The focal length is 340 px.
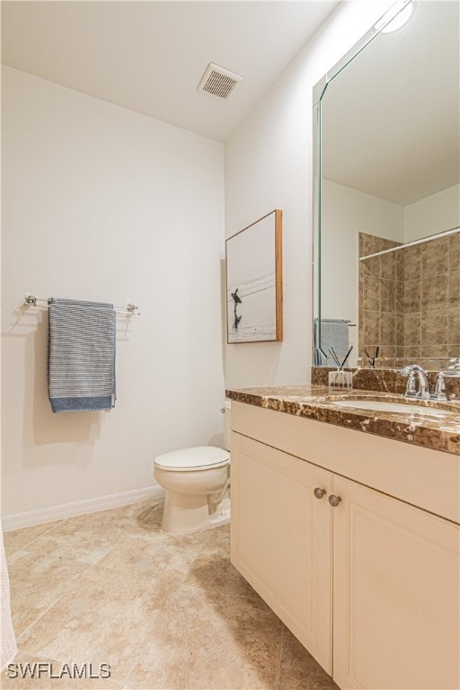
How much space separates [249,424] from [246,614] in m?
0.67

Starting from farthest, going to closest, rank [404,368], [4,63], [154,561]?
[4,63], [154,561], [404,368]

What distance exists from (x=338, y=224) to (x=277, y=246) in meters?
0.39

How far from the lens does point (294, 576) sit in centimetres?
99

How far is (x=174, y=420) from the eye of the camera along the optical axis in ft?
7.53

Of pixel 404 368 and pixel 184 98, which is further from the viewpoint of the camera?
pixel 184 98

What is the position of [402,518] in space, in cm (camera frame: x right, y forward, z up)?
(35, 69, -35)

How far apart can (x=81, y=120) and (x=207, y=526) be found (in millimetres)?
2441

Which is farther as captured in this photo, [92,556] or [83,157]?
[83,157]

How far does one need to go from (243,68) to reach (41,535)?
2.70 metres

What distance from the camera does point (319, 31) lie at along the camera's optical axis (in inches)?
64.4

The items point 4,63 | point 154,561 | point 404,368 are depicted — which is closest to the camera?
point 404,368

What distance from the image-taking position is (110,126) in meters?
2.11

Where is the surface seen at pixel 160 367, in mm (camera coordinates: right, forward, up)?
(-463, 2250, -146)

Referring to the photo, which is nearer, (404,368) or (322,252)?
(404,368)

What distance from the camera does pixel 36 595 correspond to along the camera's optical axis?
1.31 m

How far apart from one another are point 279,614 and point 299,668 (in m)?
0.14

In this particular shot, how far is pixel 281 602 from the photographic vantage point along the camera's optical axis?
1.05 m

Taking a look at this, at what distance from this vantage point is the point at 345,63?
1482 millimetres

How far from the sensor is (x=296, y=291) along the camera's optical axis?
1.78 m

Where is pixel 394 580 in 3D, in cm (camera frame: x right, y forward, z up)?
(34, 70, -49)

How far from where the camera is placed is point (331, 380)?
146 centimetres

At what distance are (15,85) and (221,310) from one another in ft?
5.67
